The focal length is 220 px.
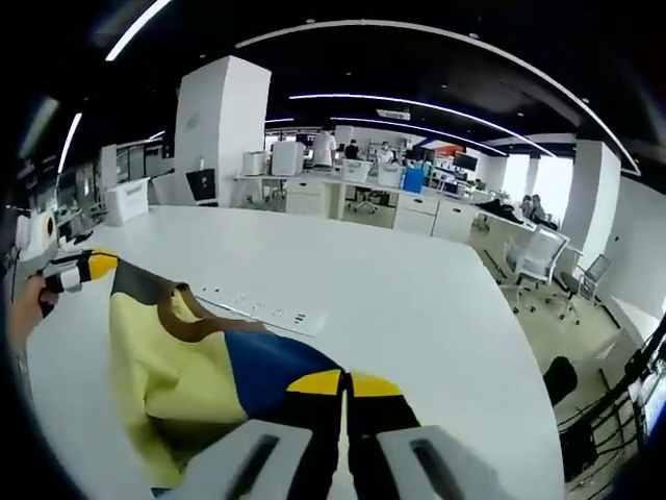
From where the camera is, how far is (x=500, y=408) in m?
0.214

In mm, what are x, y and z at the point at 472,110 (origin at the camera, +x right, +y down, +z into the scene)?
(2858, -3417, 3217)

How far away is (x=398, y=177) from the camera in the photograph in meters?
2.019

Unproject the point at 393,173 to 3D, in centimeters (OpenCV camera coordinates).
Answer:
(52.0, -94.1, 200.5)

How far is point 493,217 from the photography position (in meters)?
1.804

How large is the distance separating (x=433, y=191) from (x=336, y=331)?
2.535 m

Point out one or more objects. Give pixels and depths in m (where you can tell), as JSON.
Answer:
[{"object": "white table", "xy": [416, 302], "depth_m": 0.446}, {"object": "garment", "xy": [193, 359]}, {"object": "white pillar", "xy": [212, 130], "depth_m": 1.924}]

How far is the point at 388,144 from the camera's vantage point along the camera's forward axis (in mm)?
5607

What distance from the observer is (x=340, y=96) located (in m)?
3.715

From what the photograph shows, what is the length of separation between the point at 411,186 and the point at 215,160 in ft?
7.409

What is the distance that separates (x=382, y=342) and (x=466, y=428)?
0.652 feet

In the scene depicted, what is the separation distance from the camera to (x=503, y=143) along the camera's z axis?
164.42 inches

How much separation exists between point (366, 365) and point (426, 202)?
1927 mm

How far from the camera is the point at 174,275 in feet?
1.433

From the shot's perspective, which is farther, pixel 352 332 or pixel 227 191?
pixel 227 191

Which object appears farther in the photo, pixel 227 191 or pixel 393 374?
pixel 227 191

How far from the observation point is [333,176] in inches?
88.33

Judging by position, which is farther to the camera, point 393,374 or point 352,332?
point 352,332
